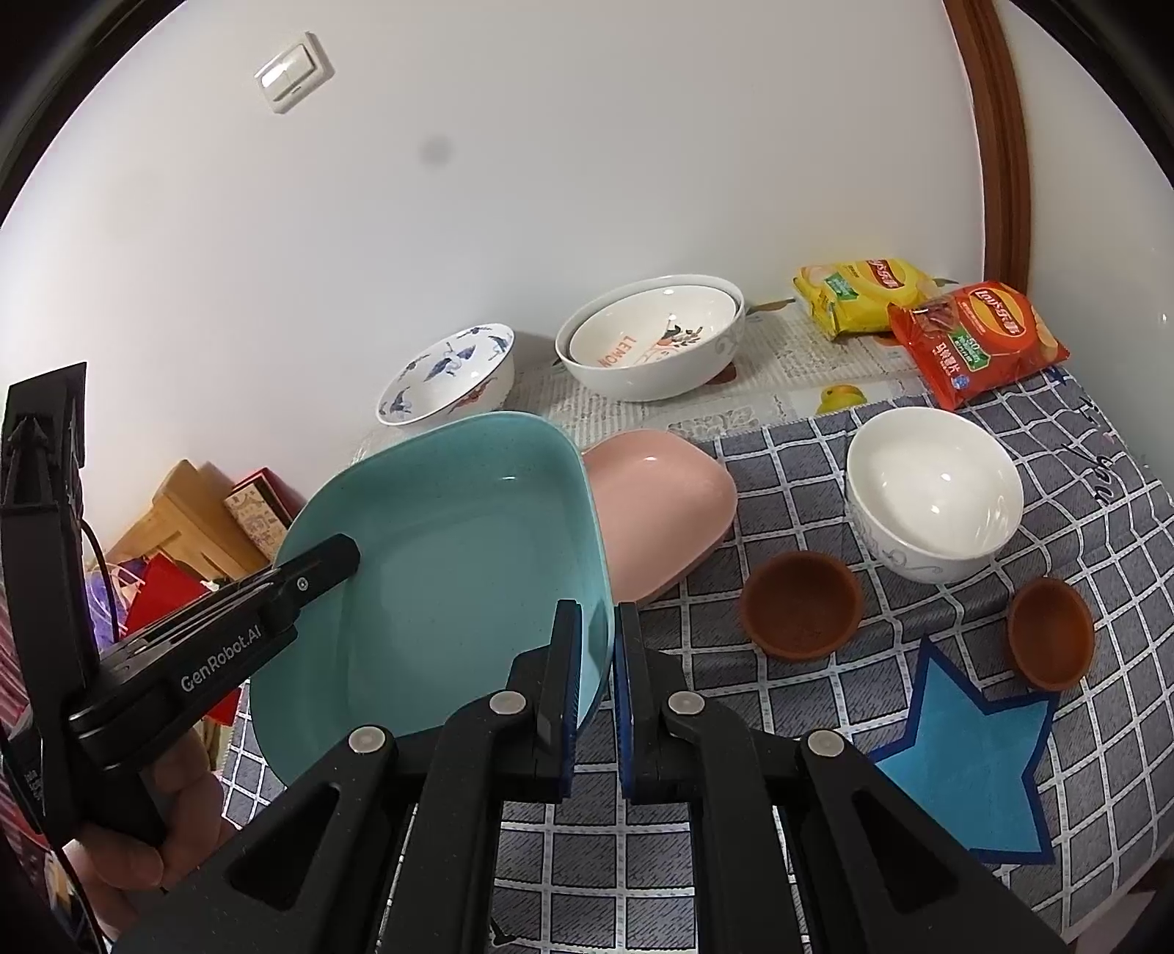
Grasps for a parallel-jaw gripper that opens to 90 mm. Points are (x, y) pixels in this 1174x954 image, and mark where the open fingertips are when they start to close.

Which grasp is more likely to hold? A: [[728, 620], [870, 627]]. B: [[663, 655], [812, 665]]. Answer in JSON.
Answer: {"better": "A", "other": "finger_hits_object"}

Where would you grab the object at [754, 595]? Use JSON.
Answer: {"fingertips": [[732, 611], [866, 632]]}

